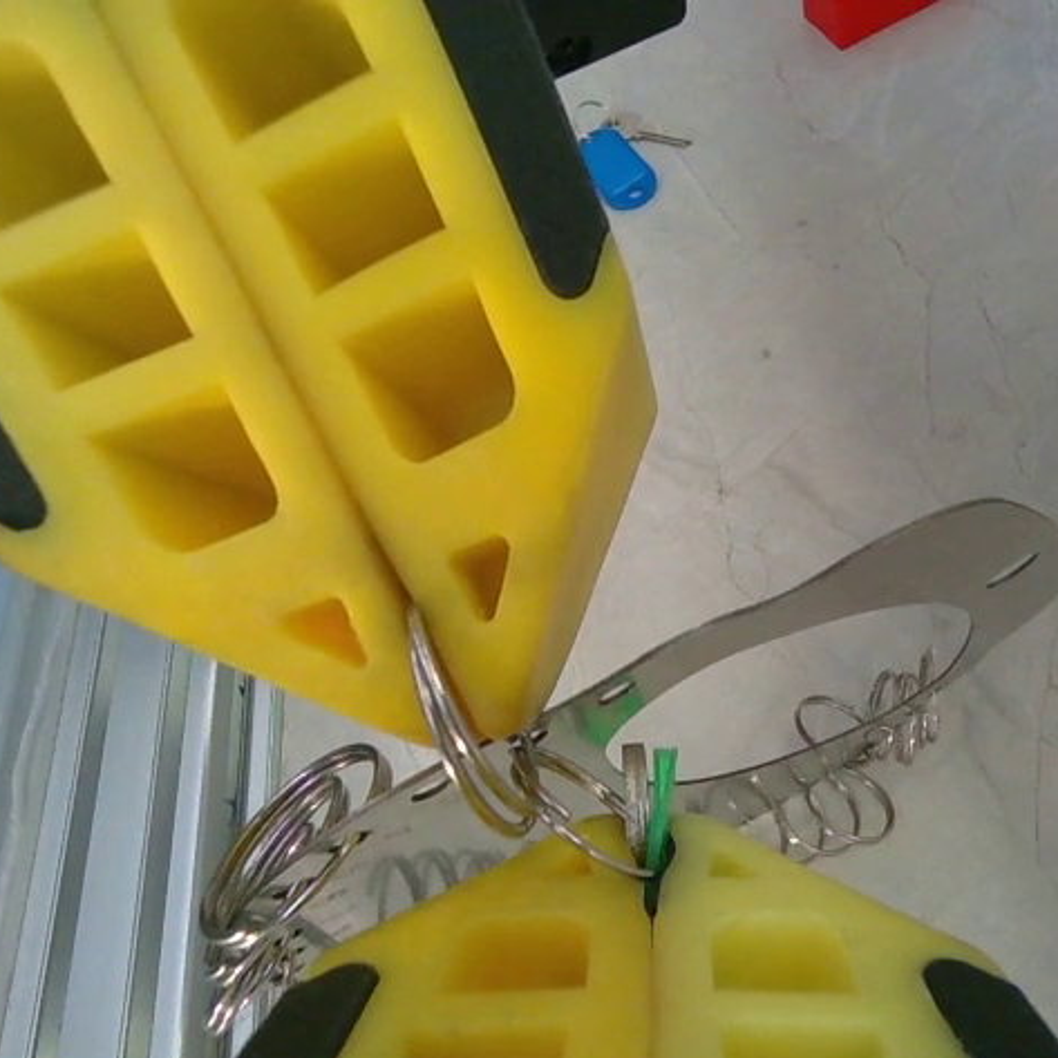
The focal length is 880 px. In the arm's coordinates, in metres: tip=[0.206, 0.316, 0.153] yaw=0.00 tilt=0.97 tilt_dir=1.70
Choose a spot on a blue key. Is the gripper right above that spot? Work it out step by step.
Blue key: at (618, 168)
Where the gripper would land: (753, 953)
Error right in the image ≈ -0.034 m
Error up in the image ≈ 0.280 m
Image right, in the arm's axes = (cos(yaw), sin(yaw)) = (cos(0.00), sin(0.00)) = (1.000, 0.000)
Image up, in the arm's axes = (-sin(yaw), cos(yaw)) = (0.000, 1.000)
Move = error right · image right + error up · image up = -0.034 · (1.000, 0.000) + 0.280 · (0.000, 1.000) = (-0.034, 0.280) m
New position = tip + move = (0.206, 0.316) + (-0.034, 0.280) = (0.172, 0.596) m
Length of the move = √((-0.034)² + 0.280²) = 0.282 m
Lined up (within 0.02 m)? 0.282 ≥ 0.02, so no
